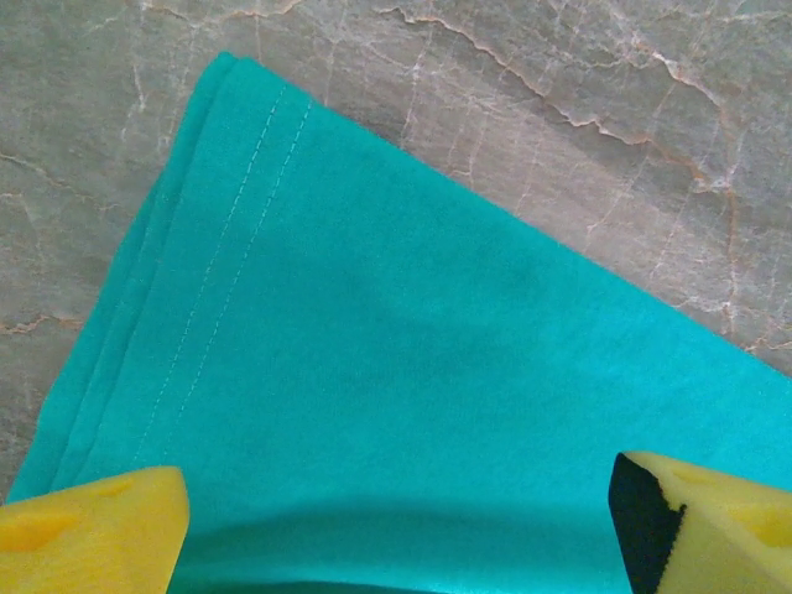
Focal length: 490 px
How far away is the cloth near (394,389) from the hand's fingertips? In meters, please. No need to be exact. Approx. 0.05 m
